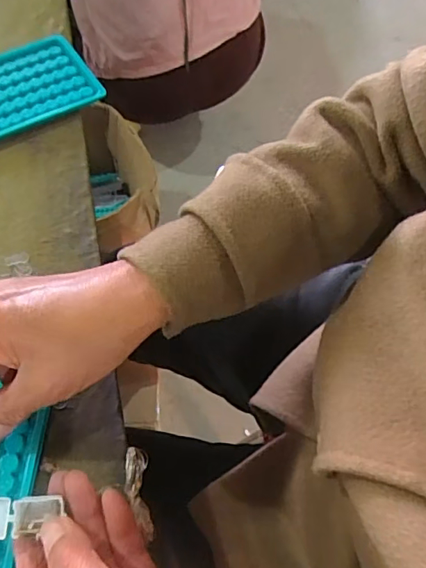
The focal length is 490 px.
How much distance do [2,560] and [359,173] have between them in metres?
0.297

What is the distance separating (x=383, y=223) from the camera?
30.9 centimetres

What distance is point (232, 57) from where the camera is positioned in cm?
113.5

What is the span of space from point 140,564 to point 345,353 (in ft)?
0.497

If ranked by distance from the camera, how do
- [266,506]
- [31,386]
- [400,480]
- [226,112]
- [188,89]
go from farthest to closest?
[226,112]
[188,89]
[266,506]
[31,386]
[400,480]

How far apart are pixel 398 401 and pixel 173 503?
28.8 centimetres

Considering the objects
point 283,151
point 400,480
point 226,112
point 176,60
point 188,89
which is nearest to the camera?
point 400,480

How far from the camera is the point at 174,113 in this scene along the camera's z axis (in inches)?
46.98

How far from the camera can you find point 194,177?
4.291 ft

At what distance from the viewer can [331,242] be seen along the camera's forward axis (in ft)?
0.991

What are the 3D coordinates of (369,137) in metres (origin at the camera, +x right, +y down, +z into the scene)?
(0.092, -0.086, 0.301)

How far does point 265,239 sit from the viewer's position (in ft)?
0.907

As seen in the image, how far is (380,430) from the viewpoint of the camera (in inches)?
8.94

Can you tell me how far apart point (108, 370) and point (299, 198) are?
0.140 meters

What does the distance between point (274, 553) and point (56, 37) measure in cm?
48.4

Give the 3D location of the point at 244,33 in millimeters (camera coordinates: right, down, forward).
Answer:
(67, -552, 1110)

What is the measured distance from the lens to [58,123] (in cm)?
42.4

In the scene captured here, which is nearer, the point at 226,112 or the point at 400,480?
the point at 400,480

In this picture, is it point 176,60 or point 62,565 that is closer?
point 62,565

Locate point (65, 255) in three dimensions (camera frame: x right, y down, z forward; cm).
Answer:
(-11.0, -2.2, 36.5)

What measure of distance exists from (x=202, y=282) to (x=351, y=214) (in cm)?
10.3

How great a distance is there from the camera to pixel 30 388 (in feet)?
0.805
